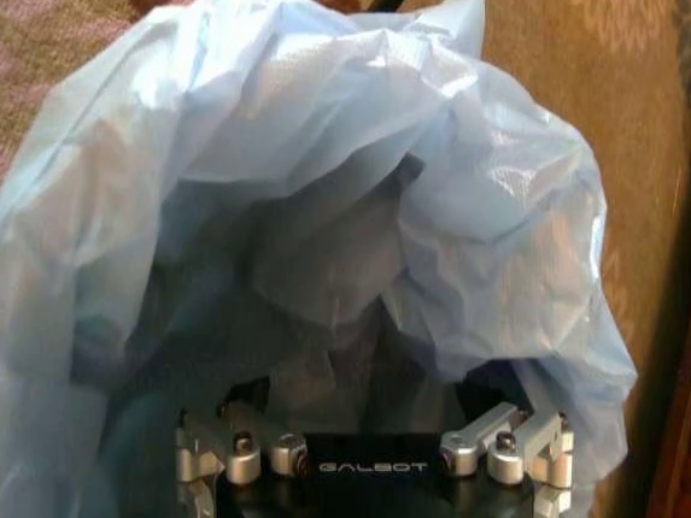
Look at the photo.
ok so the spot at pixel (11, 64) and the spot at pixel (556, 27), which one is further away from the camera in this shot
The spot at pixel (556, 27)

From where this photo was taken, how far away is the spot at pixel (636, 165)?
Approximately 0.62 meters

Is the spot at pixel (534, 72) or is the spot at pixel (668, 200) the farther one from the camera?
The spot at pixel (668, 200)

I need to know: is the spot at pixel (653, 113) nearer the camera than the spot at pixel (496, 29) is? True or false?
False

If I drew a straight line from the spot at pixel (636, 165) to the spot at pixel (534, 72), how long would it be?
Approximately 0.25 meters

